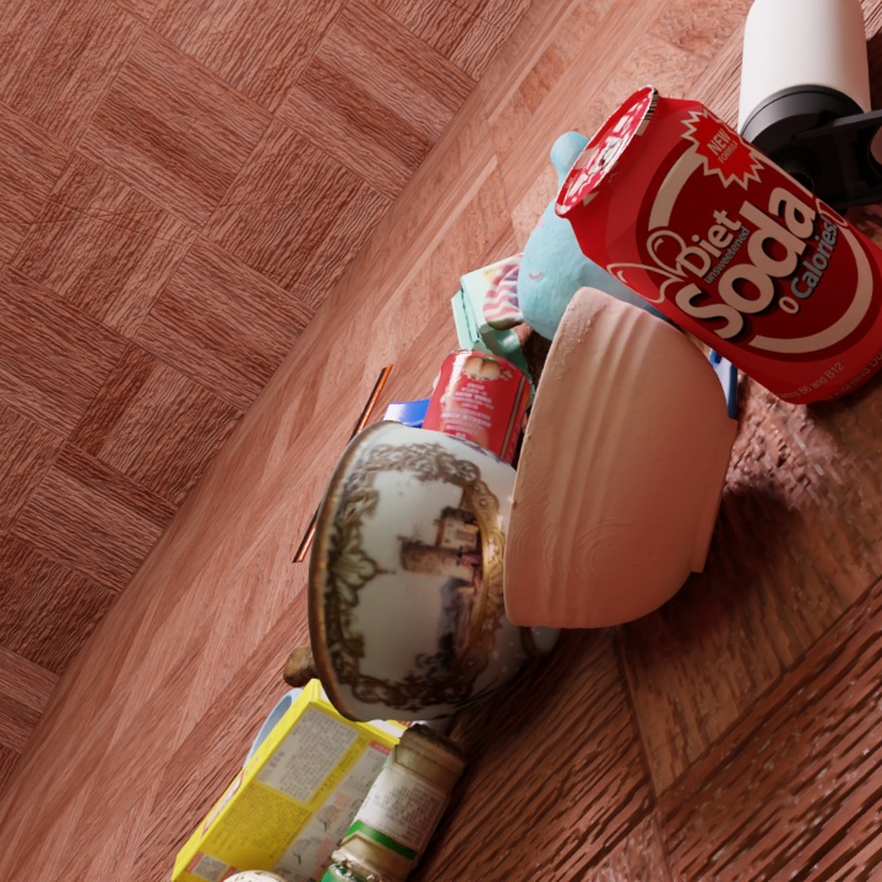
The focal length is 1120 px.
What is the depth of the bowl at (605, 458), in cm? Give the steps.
Opposite edges: (629, 303), (551, 627)
Actual size: about 14.4 cm
Size in the image = sqrt((629 - 551)^2 + (627 - 303)^2) = 333 px
Depth = focal length * actual size / size in the image = 1120 * 14.4 / 333 = 48.4 cm
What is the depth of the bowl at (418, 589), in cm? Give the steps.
Opposite edges: (420, 428), (420, 721)
Actual size: about 15.0 cm
Size in the image = 721 - 428 = 293 px
Depth = focal length * actual size / size in the image = 1120 * 15.0 / 293 = 57.3 cm
